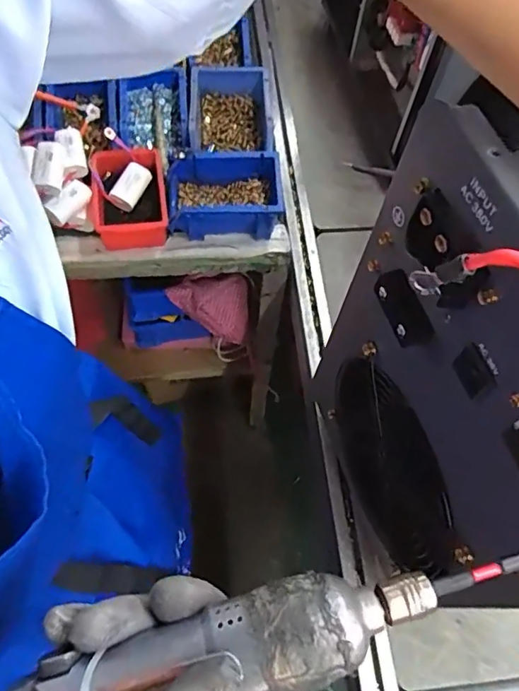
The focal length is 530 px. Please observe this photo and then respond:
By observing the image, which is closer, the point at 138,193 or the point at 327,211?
the point at 138,193

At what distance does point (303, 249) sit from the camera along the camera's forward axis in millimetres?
803

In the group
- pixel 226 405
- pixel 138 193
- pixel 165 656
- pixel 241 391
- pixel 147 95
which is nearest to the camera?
pixel 165 656

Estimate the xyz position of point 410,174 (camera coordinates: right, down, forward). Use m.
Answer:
(0.092, -0.104, 0.321)

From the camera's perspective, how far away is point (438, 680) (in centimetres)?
56.3

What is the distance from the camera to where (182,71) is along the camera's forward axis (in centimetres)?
82.0

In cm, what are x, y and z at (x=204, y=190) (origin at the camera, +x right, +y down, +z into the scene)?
(-8.0, -22.7, 77.5)

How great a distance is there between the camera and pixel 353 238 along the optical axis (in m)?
0.807

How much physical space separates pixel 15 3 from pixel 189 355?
906 mm

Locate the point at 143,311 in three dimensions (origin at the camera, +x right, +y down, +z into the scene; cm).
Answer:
(-20.7, -6.1, 94.3)

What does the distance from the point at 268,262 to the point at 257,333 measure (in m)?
0.270

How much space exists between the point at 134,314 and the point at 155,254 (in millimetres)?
205

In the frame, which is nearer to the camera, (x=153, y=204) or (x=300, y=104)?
(x=153, y=204)

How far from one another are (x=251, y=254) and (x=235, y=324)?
0.227 meters

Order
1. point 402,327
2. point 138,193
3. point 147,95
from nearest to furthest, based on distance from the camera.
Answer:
point 402,327, point 138,193, point 147,95

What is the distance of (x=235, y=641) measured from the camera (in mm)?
206

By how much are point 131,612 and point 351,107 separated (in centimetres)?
88.8

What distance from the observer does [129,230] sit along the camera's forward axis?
72.3cm

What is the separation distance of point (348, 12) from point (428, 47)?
0.328 meters

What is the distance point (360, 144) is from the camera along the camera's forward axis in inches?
34.78

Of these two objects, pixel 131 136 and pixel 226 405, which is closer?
pixel 131 136

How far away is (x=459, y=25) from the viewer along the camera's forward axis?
0.785ft

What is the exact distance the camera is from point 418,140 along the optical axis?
1.010ft
